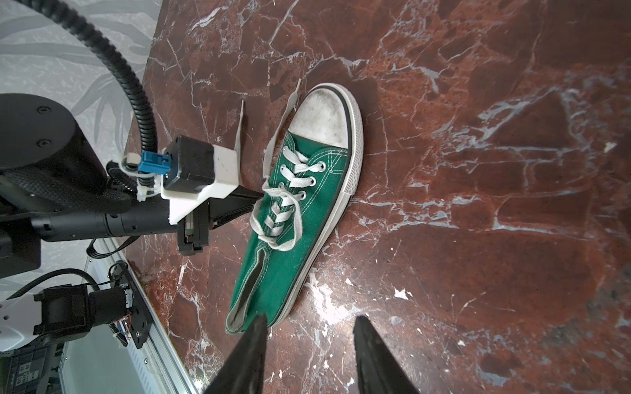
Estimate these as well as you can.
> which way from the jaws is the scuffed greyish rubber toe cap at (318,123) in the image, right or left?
right
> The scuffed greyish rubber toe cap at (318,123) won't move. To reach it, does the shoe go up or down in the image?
up
